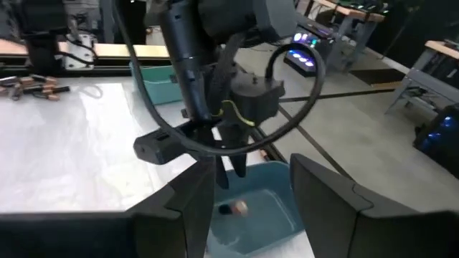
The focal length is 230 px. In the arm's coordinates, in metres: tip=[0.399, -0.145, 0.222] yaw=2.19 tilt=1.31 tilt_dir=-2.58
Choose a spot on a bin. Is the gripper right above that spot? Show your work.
Bin: at (267, 218)
Spot straight below the gripper: below the picture
Gap right in the picture ≈ 0.095 m
Gap up in the picture ≈ 0.125 m
Picture right, in the arm's axes = (cos(yaw), sin(yaw)) = (cos(2.19), sin(2.19)) = (-0.580, 0.814)
Picture up, in the arm's axes = (-sin(yaw), cos(yaw)) = (-0.814, -0.580)
Move = gap right · picture right + gap up · picture up = 0.095 · (-0.580, 0.814) + 0.125 · (-0.814, -0.580) = (-0.157, 0.005) m
New position = tip + move = (0.399, -0.145) + (-0.157, 0.005) = (0.242, -0.140) m
Length of the move = √((-0.157)² + 0.005²) = 0.157 m
Lined up (within 0.02 m)? 0.157 ≥ 0.02, so no
